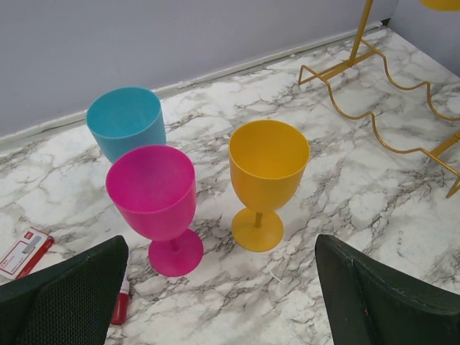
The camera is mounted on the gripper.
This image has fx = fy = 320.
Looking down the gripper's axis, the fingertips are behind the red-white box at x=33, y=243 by 0.154 m.
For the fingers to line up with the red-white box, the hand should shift 0.265 m to the left.
